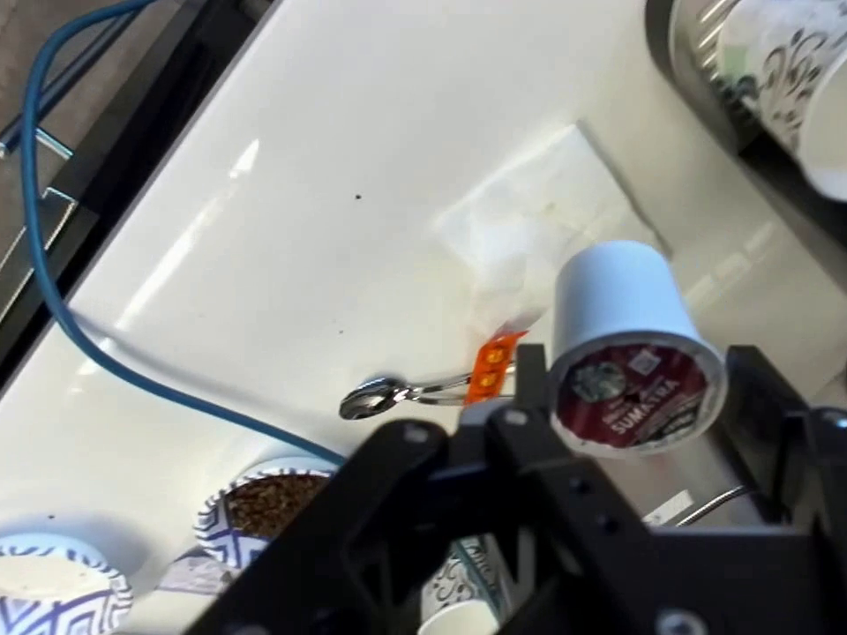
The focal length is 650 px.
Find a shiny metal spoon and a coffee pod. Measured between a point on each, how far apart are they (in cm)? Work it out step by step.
Shiny metal spoon: at (381, 391), depth ≈ 51.1 cm
Coffee pod: at (636, 376), depth ≈ 16.0 cm
Difference in the image plane ≈ 14.3 cm
Depth difference = 51.1 − 16.0 = 35.1 cm
Straight-line distance = √(difference in the image plane² + depth difference²) = √(14.3² + 35.1²) = 37.9 cm
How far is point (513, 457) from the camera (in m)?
0.11
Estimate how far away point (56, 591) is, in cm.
58.8
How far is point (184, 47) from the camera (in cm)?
72.0
